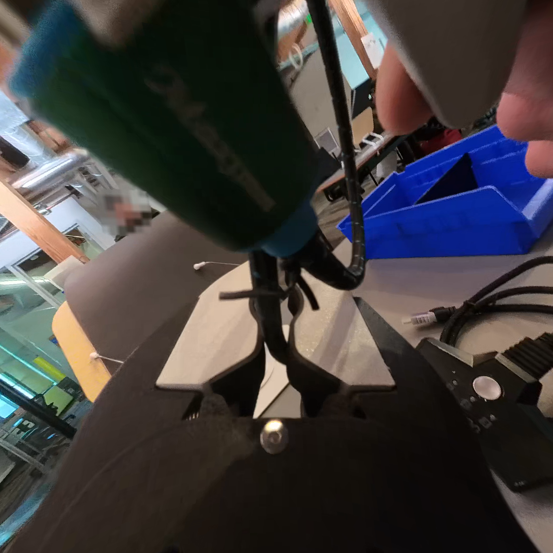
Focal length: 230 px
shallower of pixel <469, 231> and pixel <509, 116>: pixel <509, 116>
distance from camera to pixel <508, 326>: 223 millimeters
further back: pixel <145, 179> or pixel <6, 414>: pixel <6, 414>
